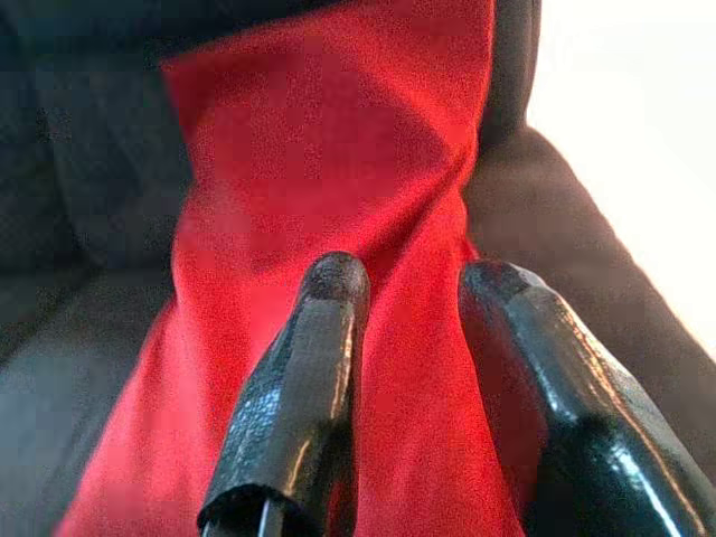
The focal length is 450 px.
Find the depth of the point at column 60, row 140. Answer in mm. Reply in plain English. About 634 millimeters from the camera.
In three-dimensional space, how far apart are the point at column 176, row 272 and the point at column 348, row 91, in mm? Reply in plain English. Roughly 249 millimeters in a straight line.
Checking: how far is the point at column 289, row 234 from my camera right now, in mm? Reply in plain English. Roughly 416 millimeters.
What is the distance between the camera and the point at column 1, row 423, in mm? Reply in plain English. Looks like 478 millimeters.
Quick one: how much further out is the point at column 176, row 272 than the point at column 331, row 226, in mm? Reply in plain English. My estimate is 62 millimeters.
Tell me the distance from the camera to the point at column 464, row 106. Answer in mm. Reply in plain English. Roughly 437 millimeters.
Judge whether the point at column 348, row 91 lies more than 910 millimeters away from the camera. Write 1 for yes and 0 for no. 0
